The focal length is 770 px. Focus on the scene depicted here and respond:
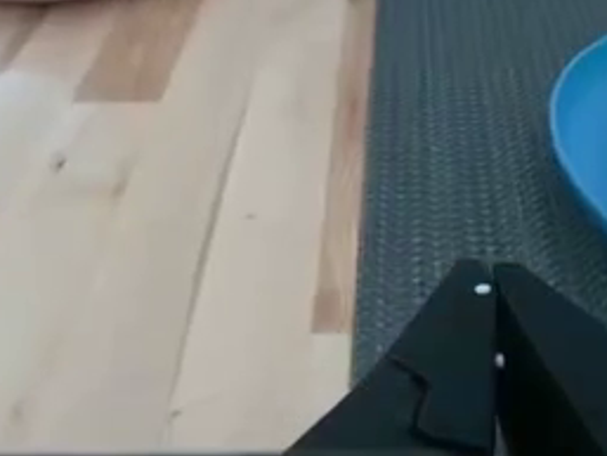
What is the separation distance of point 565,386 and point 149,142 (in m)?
0.316

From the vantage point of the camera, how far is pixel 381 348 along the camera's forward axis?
0.267 m

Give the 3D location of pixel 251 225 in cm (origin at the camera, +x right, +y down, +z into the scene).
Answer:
(-2.0, -0.2, 31.8)

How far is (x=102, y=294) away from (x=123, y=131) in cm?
10.4

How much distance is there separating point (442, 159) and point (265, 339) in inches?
4.60

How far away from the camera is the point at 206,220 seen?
1.062 feet

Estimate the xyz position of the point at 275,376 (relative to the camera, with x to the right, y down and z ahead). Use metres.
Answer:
(-0.008, 0.049, 0.264)

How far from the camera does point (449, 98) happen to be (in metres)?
0.370

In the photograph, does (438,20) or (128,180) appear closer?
(128,180)

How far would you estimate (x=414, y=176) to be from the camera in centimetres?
33.0

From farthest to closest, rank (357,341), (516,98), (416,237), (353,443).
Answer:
(516,98) > (416,237) > (357,341) > (353,443)

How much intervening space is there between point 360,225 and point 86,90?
0.174 m

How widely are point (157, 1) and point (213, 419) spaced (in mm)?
298

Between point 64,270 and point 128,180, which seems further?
point 128,180

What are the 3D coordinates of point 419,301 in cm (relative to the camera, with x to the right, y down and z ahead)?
(4.3, 2.6, 28.0)

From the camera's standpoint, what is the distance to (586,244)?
11.42 inches

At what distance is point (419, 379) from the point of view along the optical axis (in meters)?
0.071

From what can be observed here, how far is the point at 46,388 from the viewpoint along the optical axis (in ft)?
0.890

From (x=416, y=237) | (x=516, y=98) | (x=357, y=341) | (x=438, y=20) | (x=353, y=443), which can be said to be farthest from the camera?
(x=438, y=20)

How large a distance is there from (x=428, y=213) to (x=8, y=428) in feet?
0.544

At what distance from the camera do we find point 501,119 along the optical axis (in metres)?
0.353

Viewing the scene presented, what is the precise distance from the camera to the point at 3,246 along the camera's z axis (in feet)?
1.062

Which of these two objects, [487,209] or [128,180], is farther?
[128,180]
